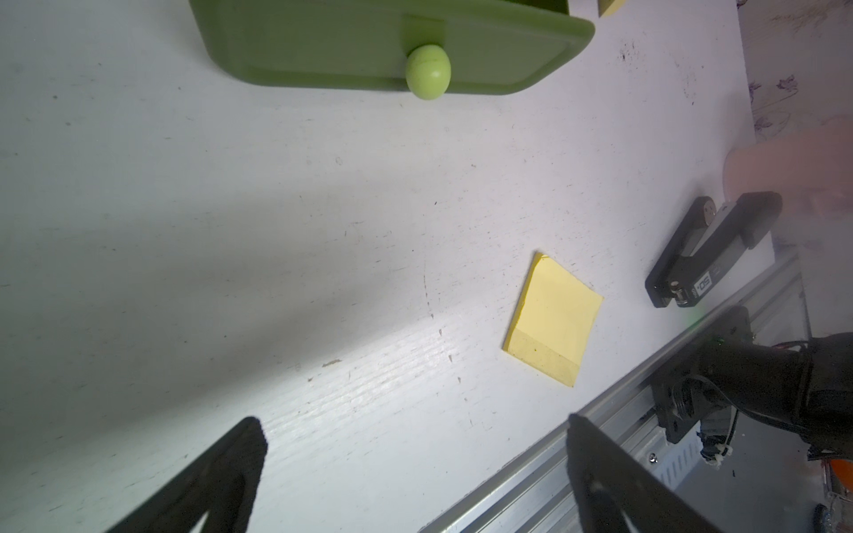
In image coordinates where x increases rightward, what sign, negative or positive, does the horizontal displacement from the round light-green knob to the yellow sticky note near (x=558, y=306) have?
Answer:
positive
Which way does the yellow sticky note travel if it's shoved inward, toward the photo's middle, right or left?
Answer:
left
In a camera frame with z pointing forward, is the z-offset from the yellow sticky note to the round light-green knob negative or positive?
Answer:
negative
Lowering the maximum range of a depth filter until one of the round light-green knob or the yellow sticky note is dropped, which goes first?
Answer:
the yellow sticky note
